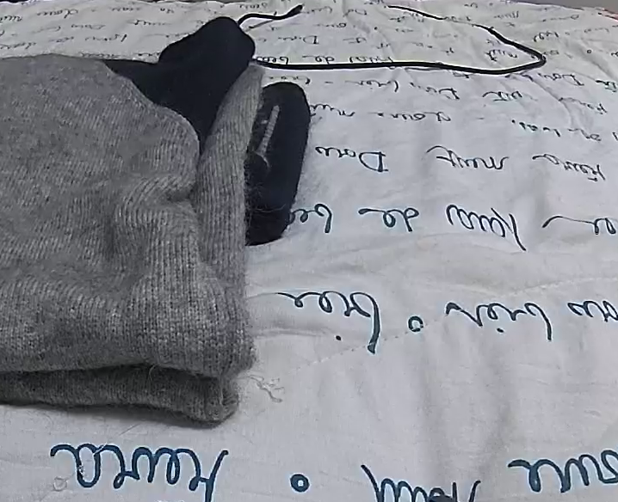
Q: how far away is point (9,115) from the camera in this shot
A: 9.5 inches, roughly.
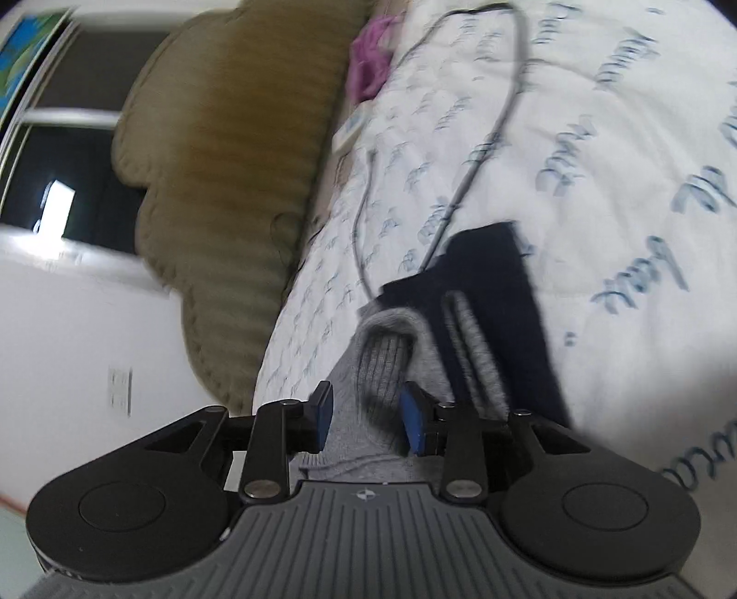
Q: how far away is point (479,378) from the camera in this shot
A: 5.1 inches, roughly.
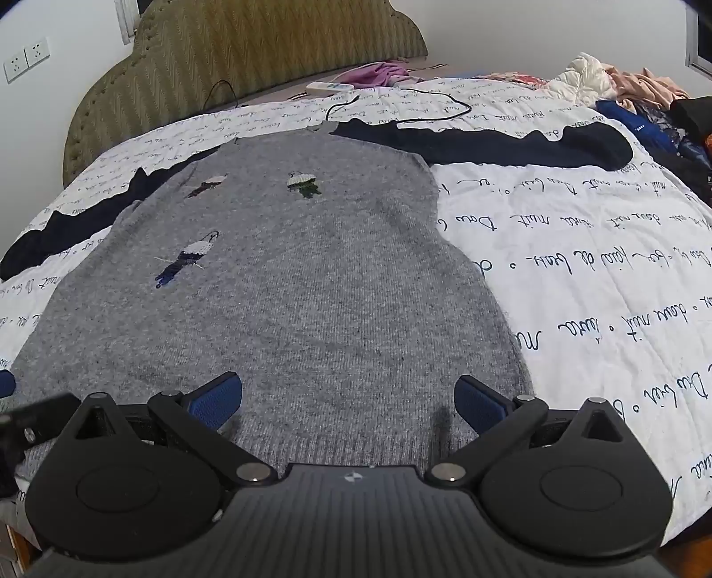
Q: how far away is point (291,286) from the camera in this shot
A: 9.0 inches, roughly.
